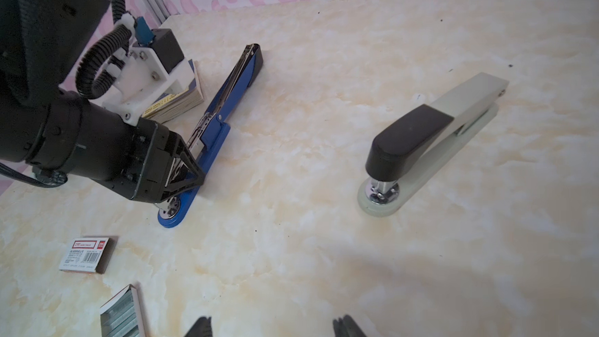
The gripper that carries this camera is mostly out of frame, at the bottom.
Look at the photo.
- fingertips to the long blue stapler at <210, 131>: 264mm
